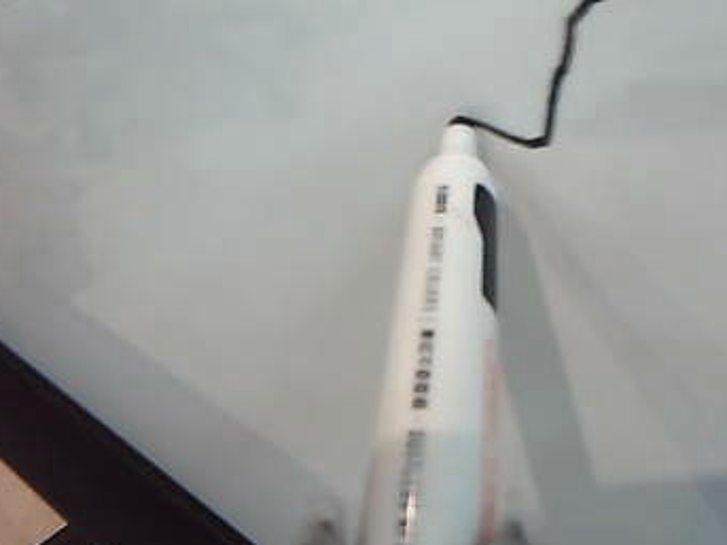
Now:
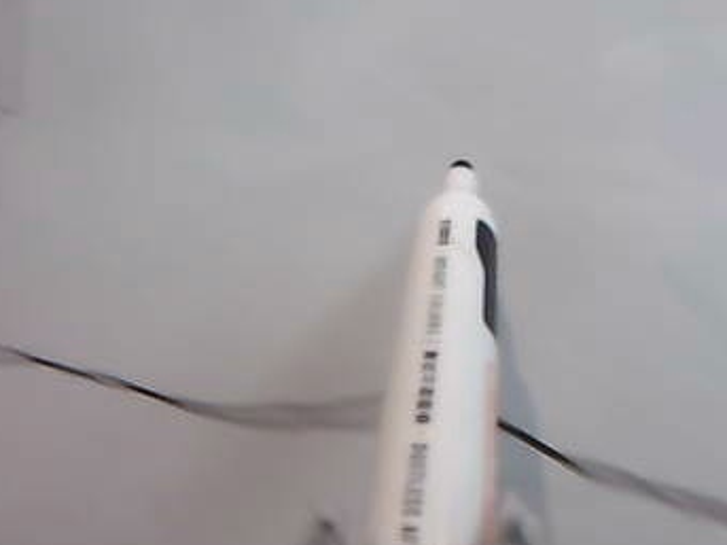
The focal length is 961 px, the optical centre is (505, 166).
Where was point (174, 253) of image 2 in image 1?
out of view
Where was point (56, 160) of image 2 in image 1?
out of view
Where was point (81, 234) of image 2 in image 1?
out of view
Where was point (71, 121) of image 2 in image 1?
out of view
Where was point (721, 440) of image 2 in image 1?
out of view
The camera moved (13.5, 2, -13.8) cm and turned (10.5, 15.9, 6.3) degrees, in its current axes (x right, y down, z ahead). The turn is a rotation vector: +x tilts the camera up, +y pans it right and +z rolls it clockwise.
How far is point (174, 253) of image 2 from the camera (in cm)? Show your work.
Match in image 1: out of view, so can't triangulate
Depth ≈ 28.1 cm
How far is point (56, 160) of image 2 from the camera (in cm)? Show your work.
Match in image 1: out of view, so can't triangulate
Depth ≈ 28.8 cm
